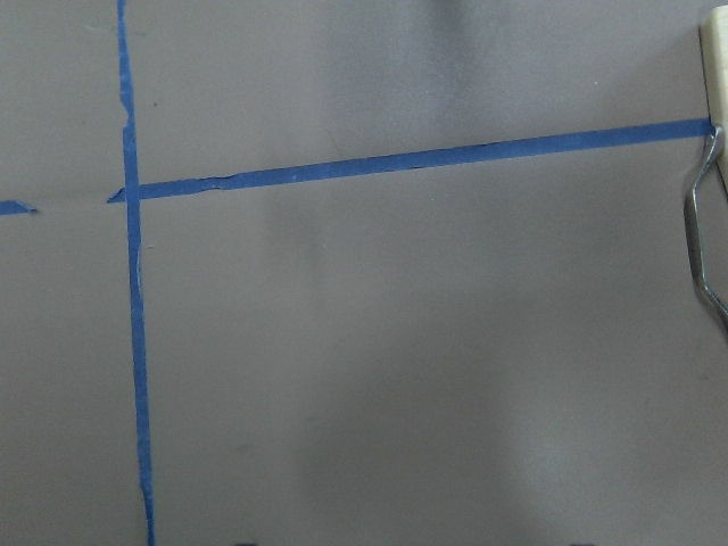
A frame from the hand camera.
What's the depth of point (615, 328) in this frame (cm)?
29.8 cm

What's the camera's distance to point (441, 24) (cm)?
32.0 cm

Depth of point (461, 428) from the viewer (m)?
0.313 m

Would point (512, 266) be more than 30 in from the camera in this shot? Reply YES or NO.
NO

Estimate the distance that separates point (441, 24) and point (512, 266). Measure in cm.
15.3 cm

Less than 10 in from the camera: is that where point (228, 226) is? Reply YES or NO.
NO

